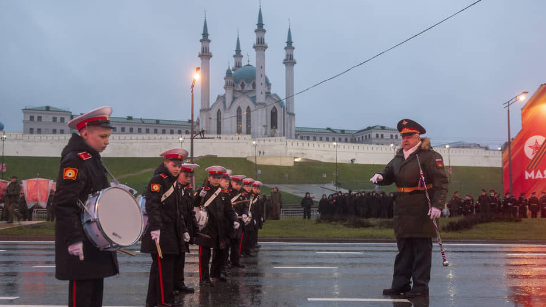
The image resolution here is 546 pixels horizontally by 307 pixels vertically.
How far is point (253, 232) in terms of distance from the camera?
44.0ft

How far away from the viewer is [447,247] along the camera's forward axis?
13753mm

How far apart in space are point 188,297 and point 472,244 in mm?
10846

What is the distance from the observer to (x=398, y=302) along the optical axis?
6.44 m

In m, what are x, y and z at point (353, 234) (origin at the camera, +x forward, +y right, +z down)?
(17.82, 2.93, 2.96)

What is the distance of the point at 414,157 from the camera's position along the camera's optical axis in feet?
23.3

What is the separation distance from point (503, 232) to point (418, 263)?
13.3 m

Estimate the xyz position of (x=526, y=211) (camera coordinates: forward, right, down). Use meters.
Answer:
(27.85, 14.54, 3.30)

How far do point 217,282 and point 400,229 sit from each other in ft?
10.7

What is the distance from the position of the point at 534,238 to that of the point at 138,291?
46.8 feet

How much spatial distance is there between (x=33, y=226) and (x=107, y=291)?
14.9m

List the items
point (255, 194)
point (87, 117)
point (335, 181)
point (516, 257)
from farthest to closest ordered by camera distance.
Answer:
1. point (335, 181)
2. point (255, 194)
3. point (516, 257)
4. point (87, 117)

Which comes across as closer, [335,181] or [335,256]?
[335,256]

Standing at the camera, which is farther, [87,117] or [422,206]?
[422,206]

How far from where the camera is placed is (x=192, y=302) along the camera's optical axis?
22.1ft

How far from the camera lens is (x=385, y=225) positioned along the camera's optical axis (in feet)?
71.6

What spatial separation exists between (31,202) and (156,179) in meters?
26.5

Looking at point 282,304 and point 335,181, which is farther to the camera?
point 335,181

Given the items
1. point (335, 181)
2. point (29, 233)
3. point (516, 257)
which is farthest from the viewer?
point (335, 181)

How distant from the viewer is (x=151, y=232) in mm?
6334

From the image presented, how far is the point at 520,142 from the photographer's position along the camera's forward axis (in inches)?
1215

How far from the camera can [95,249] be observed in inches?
168

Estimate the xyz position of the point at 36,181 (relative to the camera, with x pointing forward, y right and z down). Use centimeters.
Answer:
(2983, -1443, 168)
